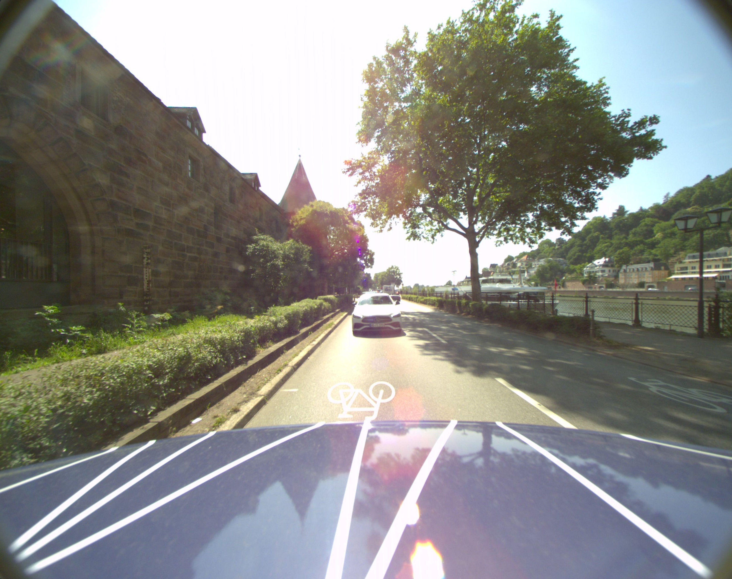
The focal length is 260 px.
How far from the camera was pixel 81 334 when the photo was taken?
684cm

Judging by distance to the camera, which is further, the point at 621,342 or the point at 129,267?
the point at 129,267

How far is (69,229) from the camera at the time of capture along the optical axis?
770cm

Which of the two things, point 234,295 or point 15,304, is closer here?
point 15,304

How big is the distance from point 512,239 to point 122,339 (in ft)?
95.0

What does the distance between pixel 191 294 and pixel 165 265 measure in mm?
1995

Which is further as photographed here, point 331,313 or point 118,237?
point 331,313

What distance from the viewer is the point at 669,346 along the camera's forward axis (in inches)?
288

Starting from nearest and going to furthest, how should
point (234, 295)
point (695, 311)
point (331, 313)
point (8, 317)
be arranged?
point (8, 317) → point (695, 311) → point (331, 313) → point (234, 295)

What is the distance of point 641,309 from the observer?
9716mm

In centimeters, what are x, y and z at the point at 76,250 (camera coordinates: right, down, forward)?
(-880, -125, 778)

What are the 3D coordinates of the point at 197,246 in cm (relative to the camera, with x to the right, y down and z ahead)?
(-850, -229, 1284)

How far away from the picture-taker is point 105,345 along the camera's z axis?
587 cm

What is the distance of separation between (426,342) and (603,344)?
4.83m

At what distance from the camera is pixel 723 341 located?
759 centimetres

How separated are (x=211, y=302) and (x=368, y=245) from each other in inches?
637

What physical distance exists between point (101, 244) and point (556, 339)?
49.3 ft

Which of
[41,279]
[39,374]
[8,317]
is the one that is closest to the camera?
[39,374]

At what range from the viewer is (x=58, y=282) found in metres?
7.92

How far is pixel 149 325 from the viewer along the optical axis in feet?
31.8

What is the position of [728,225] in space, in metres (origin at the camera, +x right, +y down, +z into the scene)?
(10.05, -1.87, 7.15)

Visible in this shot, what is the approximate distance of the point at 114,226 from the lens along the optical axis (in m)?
8.68

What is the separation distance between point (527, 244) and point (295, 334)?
25.8 meters
